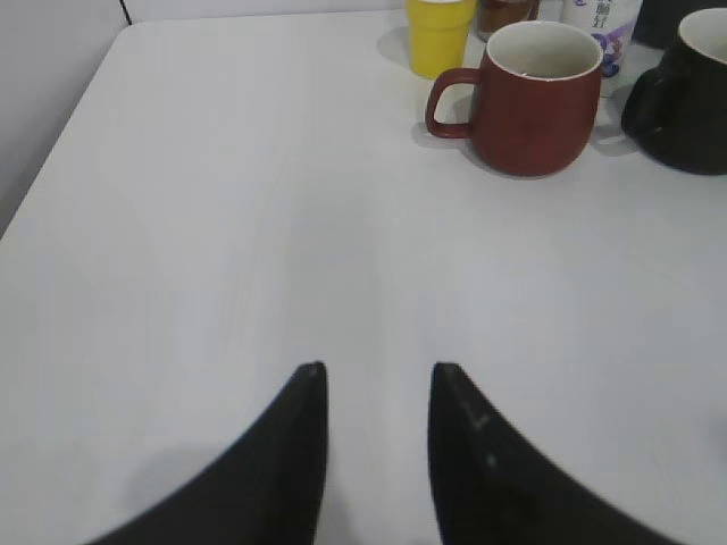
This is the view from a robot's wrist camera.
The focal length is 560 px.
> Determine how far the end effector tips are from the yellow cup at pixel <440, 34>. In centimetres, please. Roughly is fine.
42
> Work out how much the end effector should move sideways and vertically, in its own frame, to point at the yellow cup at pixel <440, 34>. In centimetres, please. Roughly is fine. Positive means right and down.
(6, -8)
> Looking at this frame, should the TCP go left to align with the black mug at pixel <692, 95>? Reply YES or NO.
NO
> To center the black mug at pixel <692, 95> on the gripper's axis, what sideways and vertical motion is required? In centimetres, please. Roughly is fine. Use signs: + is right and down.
(21, -4)
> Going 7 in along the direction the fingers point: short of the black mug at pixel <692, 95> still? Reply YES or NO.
YES
